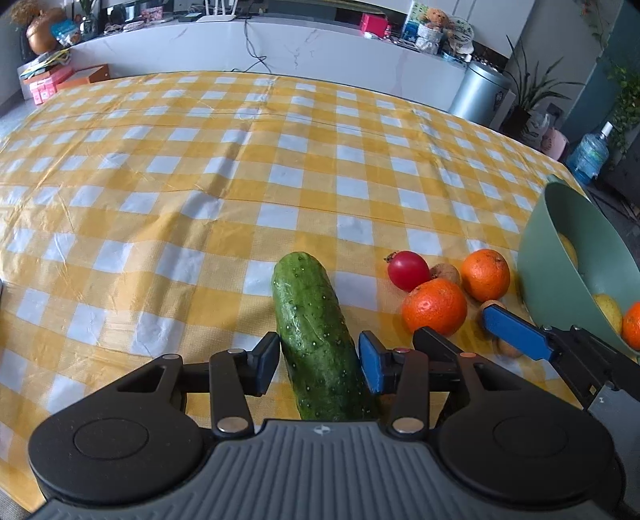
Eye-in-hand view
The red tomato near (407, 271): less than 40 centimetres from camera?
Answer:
Yes
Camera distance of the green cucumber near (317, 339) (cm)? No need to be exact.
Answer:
Approx. 14 centimetres
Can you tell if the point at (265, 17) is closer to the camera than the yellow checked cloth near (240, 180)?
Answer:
No
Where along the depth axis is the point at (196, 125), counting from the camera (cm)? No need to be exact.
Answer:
Approx. 29 centimetres
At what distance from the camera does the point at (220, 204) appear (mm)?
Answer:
Approx. 231 millimetres
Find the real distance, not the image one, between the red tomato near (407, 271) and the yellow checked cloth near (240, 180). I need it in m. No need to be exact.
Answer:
Approx. 0.16 metres
